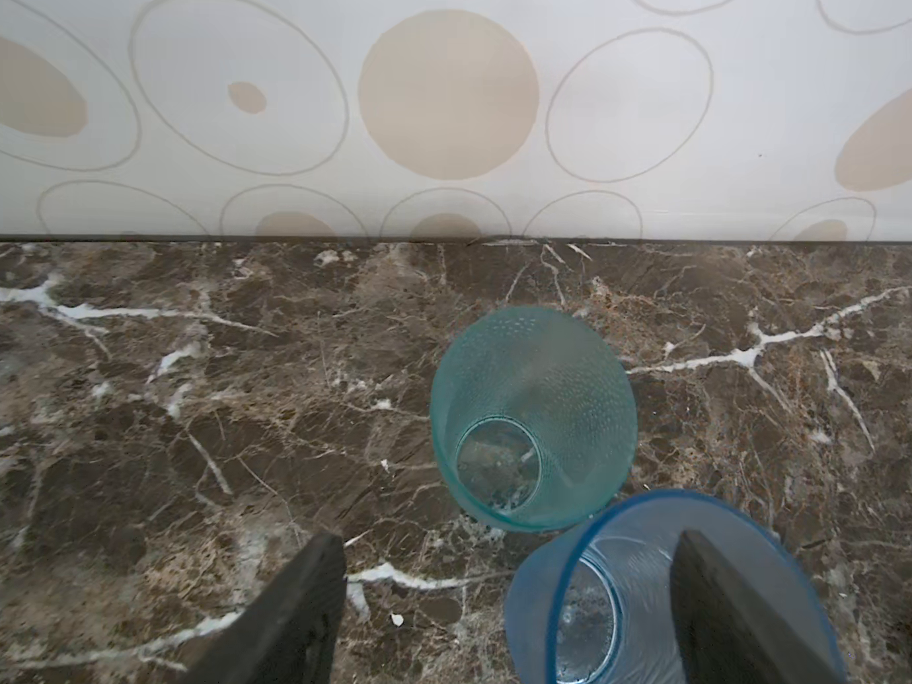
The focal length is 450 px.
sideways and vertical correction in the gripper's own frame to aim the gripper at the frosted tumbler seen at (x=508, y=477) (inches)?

0.1 in right and 4.6 in down

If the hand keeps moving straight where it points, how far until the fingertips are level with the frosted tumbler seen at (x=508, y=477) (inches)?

Roughly 5.2 in

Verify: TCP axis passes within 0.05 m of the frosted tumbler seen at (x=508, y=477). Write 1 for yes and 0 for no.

0

